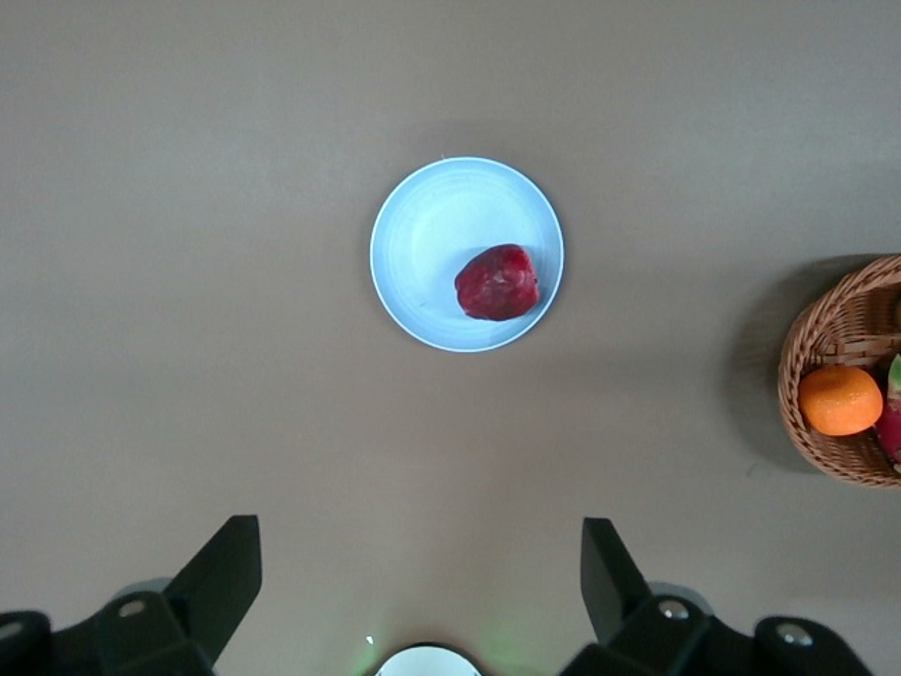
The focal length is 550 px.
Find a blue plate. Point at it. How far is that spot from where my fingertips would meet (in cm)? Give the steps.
Where the fingertips would meet: at (420, 550), depth ~ 16.4 cm
Blue plate: at (458, 207), depth ~ 56.8 cm
Ahead = object depth - fingertip depth = 56.8 - 16.4 = 40.4 cm
Right of the fingertips ~ 1.4 cm
Down from the fingertips ~ -20.4 cm
Straight-line distance = sqrt(ahead**2 + right**2 + down**2) = sqrt(40.4**2 + 1.4**2 + (-20.4)**2) = 45.3 cm
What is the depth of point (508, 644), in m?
0.70
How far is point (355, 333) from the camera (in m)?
0.61
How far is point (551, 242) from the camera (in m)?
0.56
